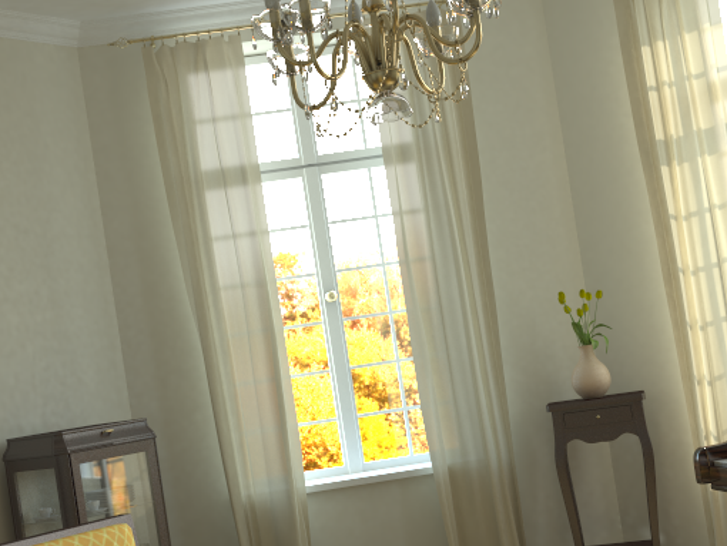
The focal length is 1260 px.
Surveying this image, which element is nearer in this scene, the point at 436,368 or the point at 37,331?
the point at 37,331

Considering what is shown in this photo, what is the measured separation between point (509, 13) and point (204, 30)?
1.78 metres

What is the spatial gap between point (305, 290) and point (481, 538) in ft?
5.79

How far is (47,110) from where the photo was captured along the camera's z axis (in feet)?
22.5

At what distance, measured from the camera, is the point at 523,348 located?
24.1ft

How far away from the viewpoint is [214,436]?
703 centimetres

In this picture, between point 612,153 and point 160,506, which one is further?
point 612,153

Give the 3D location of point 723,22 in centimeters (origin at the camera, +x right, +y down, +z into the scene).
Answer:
(197, -137, 728)

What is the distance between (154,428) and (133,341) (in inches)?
19.8

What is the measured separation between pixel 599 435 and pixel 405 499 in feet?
3.73

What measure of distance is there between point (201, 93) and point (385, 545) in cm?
274

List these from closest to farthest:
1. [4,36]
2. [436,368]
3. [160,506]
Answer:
[160,506], [4,36], [436,368]

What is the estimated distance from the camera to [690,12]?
6.87m

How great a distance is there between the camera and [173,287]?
7.07 m

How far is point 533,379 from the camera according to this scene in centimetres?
735

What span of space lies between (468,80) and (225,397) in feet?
7.32

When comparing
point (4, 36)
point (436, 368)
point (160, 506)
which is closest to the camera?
point (160, 506)

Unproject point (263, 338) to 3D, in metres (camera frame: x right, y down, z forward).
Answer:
(-0.55, 0.36, 6.90)

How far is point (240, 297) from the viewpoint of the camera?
274 inches

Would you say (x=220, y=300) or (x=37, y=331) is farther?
(x=220, y=300)

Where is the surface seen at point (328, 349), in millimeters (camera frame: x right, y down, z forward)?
(-208, 456, 7479)

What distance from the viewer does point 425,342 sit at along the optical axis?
23.3ft

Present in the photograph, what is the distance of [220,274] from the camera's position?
22.9ft
